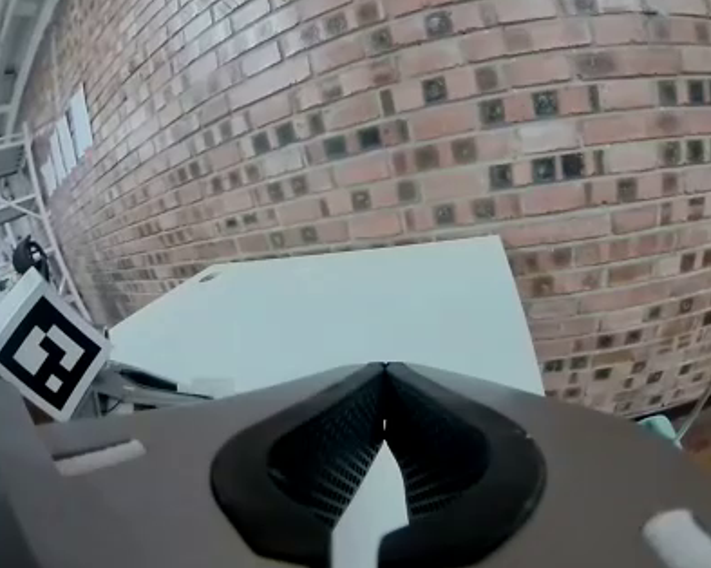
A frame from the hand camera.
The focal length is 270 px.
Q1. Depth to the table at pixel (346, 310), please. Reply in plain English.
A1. Looking through the camera, the table at pixel (346, 310) is about 15.9 inches away.

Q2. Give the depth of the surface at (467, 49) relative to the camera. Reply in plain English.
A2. Seen from the camera, the surface at (467, 49) lies at a depth of 13.2 inches.

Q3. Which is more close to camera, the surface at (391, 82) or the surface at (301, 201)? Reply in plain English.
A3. Comparing the surface at (391, 82) with the surface at (301, 201), the nearer to the camera is the surface at (391, 82).

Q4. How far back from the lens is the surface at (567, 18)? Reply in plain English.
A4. In this image, the depth of the surface at (567, 18) is roughly 9.4 inches.

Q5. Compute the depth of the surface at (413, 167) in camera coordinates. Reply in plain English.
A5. The range from the camera to the surface at (413, 167) is 18.9 inches.

